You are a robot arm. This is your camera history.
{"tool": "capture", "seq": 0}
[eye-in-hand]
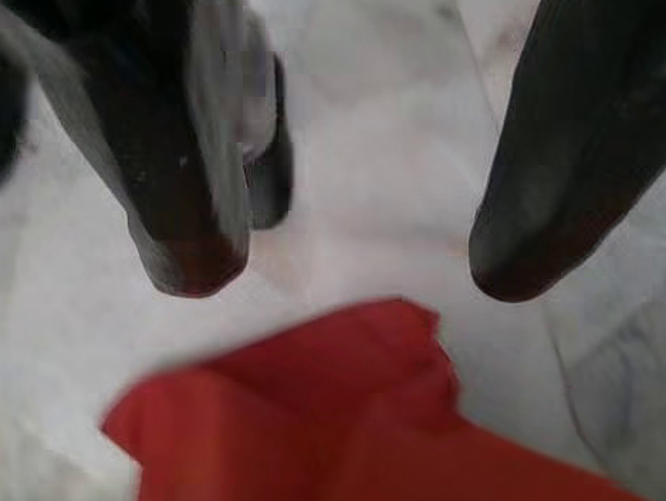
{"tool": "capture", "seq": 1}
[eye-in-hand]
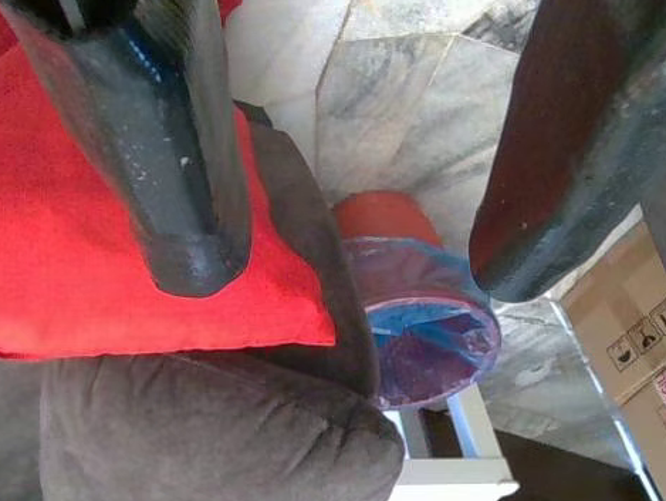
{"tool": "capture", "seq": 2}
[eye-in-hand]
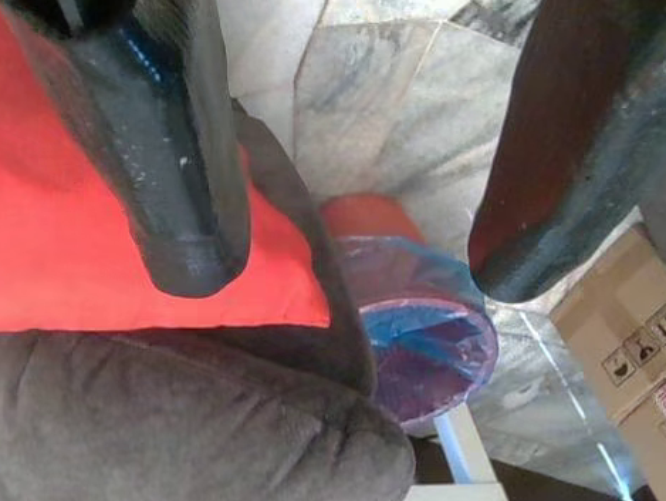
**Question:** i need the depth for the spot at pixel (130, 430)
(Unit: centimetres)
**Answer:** 26.3

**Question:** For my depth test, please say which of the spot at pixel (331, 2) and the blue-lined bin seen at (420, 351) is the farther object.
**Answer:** blue-lined bin seen at (420, 351)

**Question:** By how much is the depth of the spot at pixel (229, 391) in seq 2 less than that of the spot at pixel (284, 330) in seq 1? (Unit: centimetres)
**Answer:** 7.4

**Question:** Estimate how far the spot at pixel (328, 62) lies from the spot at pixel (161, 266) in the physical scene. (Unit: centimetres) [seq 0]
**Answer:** 58.4

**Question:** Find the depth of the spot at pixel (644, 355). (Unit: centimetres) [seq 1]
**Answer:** 95.0

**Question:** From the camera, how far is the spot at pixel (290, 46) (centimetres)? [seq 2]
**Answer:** 69.0

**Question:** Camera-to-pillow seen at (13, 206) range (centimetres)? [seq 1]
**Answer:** 28.3

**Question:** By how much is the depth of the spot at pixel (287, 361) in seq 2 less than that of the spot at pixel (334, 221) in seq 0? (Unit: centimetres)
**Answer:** 30.2

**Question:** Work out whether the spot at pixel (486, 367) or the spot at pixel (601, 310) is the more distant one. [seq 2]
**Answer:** spot at pixel (601, 310)

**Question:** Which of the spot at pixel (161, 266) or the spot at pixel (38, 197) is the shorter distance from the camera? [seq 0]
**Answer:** spot at pixel (161, 266)

